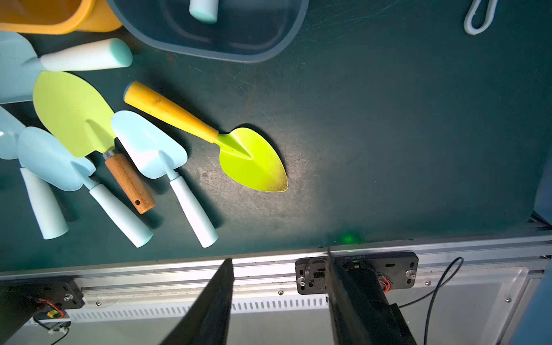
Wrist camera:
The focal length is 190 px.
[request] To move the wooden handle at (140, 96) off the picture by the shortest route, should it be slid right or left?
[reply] Left.
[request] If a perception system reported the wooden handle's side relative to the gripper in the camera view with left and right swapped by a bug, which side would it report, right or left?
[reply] Right.
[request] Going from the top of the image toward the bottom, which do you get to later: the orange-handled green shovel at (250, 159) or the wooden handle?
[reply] The orange-handled green shovel.
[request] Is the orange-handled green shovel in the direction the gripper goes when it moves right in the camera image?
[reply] No.
